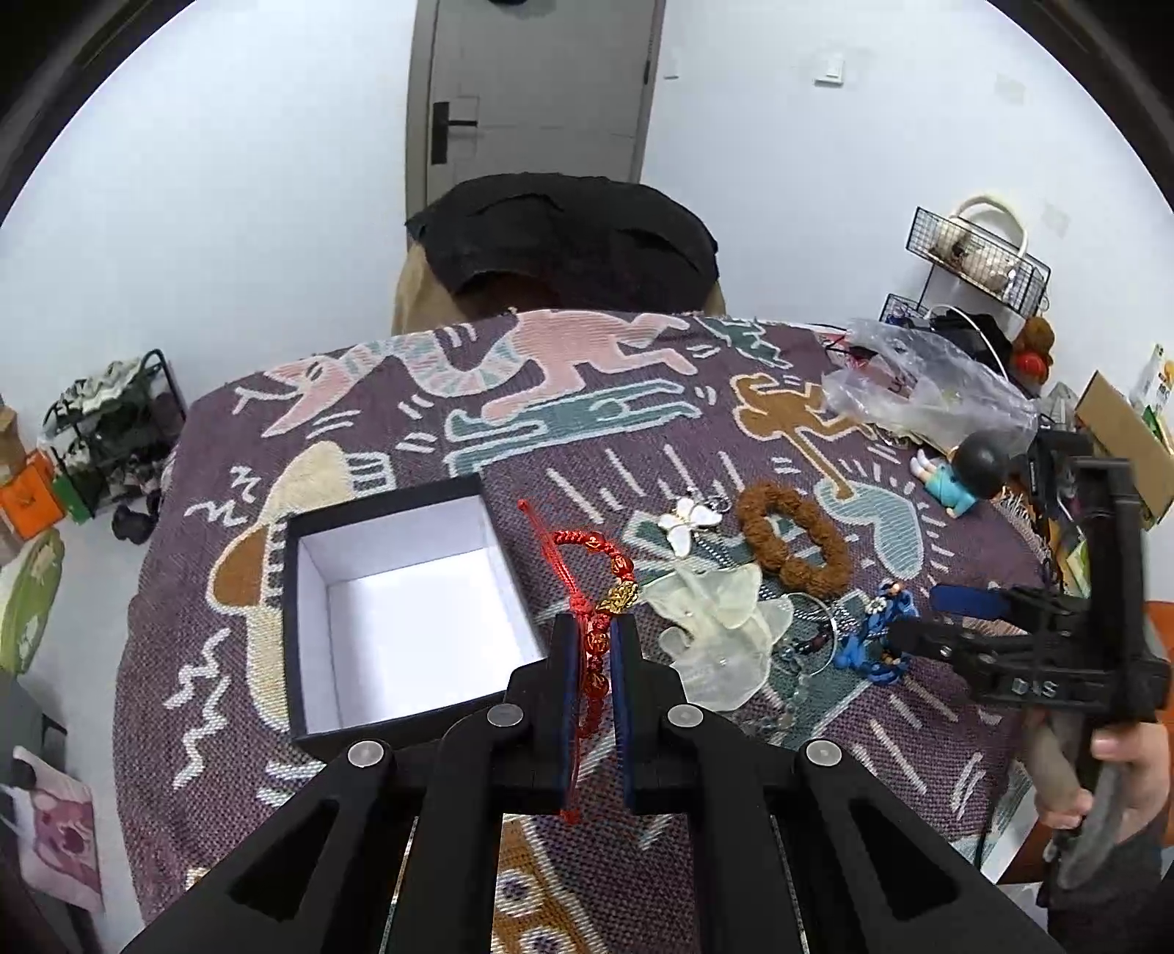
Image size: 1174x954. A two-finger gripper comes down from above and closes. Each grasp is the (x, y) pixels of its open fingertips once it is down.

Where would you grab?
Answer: [[659, 503], [712, 552]]

